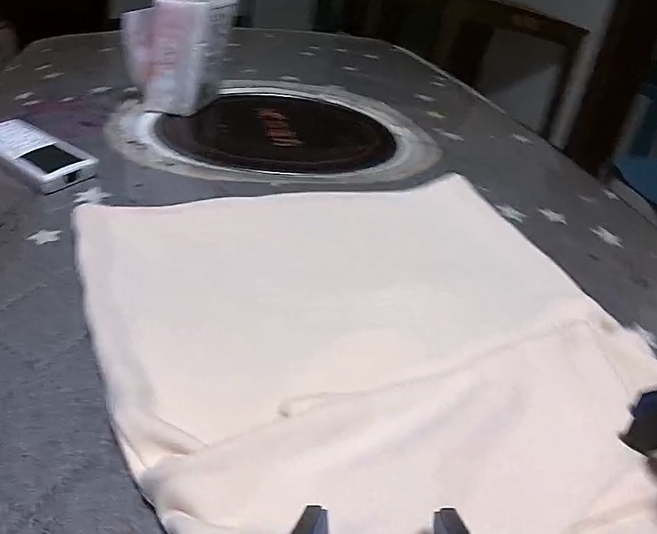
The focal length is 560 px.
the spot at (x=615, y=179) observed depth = 1265 mm.
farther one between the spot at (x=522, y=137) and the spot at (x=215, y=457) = The spot at (x=522, y=137).
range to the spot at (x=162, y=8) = 484 mm.
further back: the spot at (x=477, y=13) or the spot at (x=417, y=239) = The spot at (x=477, y=13).
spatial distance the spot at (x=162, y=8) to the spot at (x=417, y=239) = 345 mm.
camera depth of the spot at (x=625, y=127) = 2512 mm.
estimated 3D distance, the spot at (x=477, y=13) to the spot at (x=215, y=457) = 2362 mm.
